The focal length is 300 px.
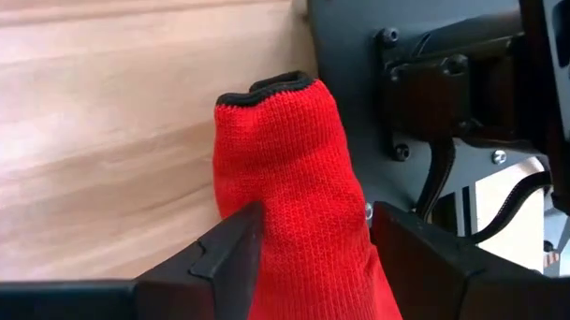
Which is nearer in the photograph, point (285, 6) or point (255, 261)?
point (255, 261)

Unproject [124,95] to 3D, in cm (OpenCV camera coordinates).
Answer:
(-6.7, -2.7, 12.8)

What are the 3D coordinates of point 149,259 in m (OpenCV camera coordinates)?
(-0.063, 0.046, 0.142)

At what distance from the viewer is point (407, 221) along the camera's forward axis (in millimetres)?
85

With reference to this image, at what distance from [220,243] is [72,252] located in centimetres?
9.6

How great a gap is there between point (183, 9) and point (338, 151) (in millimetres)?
91

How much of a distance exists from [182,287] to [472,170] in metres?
0.18

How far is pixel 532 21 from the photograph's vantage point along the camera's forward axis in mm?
78

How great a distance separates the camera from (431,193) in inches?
5.85

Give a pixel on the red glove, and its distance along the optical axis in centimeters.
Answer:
(298, 188), 10.7 centimeters

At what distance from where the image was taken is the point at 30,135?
0.12 metres

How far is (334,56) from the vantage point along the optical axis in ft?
0.44

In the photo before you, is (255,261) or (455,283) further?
(255,261)

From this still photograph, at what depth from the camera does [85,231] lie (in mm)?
130

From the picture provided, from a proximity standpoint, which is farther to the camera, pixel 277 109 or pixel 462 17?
pixel 462 17

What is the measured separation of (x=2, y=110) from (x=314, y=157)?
0.12m

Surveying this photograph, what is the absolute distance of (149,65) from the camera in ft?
0.43

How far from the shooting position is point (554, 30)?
0.264ft
